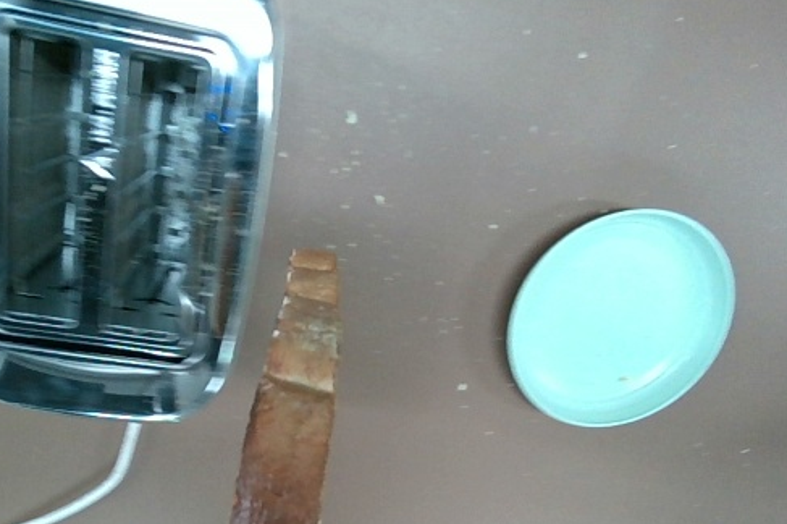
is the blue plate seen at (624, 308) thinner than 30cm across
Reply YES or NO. YES
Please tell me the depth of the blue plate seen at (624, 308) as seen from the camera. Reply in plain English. I'd say 55.0cm.
